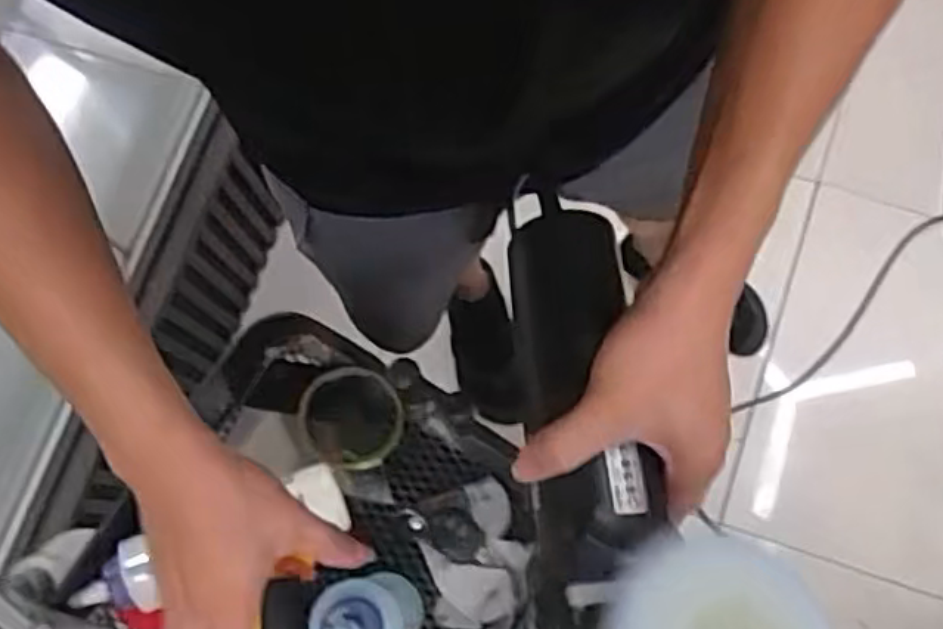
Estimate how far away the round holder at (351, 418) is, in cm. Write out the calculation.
Edge pixels: (296, 418), (405, 418)
Real span ≈ 9.1 cm
Apparent span = 405 − 296 = 109 px
Focal length ≈ 900 px
Depth = focal length × real span / apparent span = 900 × 9.1 / 109 = 75.1 cm
